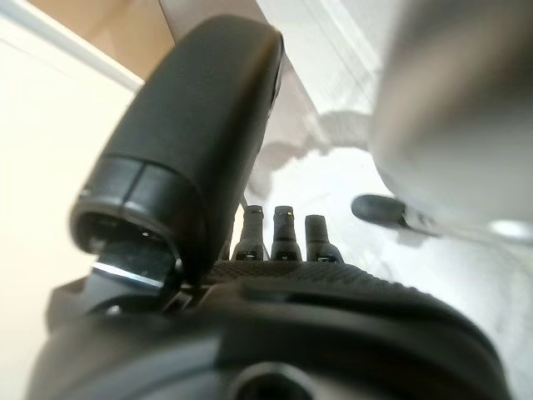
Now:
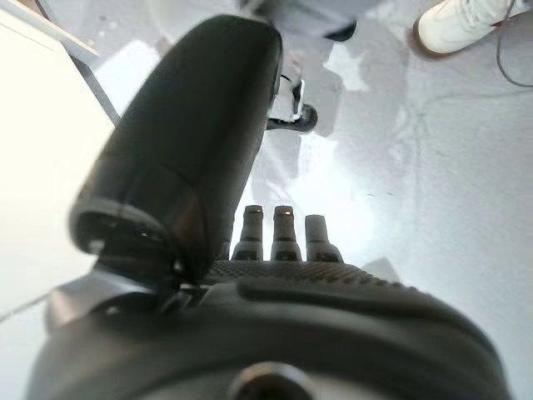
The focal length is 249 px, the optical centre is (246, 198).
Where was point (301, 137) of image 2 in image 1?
[424, 240]
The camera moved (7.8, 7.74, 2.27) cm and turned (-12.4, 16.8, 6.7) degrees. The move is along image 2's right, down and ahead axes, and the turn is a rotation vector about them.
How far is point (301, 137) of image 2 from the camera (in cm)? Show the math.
Same point in image 1: (424, 240)
Lens distortion: small
Corrected for the turn = (424, 240) rotated by (12.4, -16.8, -6.7) degrees = (330, 169)
Shift in y = 169 - 137 = 32 px
Pixels from centre = 169 - 198 = -29 px
Depth = (focal length * move down - pixels from centre * move ahead) / shift = (249 * 7.74 - (-29) * 2.27) / 32 = (1927.26 - (-65.83)) / 32 = 1993.09 / 32 = 62.3 cm
